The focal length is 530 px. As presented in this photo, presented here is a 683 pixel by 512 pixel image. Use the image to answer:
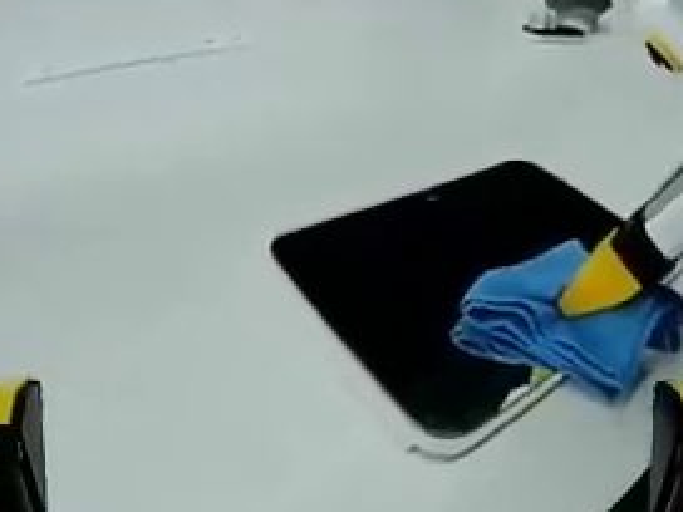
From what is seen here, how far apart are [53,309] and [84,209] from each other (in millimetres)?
99

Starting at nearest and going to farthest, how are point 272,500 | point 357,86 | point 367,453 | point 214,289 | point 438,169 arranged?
point 272,500 → point 367,453 → point 214,289 → point 438,169 → point 357,86

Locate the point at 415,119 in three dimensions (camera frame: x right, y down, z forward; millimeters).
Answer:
(70, -127, 483)

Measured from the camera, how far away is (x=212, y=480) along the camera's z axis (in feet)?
0.673

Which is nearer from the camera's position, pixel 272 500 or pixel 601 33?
pixel 272 500

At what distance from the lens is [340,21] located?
75.3 centimetres

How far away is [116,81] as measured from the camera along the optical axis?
53.0 centimetres

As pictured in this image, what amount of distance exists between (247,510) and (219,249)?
169mm

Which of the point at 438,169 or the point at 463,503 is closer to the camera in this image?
the point at 463,503

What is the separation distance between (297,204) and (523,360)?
18.5cm

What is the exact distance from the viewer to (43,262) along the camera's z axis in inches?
11.70

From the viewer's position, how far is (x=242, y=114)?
47.3 cm

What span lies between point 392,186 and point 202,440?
235 millimetres

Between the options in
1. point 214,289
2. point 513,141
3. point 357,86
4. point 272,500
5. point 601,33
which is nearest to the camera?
point 272,500

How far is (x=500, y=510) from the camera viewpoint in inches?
7.82

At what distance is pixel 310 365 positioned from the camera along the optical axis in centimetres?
25.7

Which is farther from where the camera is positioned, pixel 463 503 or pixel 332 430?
pixel 332 430

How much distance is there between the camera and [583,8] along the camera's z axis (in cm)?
81.7

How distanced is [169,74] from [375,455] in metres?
0.488

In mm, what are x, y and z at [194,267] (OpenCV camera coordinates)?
(-86, 8, 308)

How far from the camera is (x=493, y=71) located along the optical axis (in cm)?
61.3

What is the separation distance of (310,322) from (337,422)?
63mm

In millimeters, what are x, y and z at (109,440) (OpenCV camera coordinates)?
(-102, 86, 213)
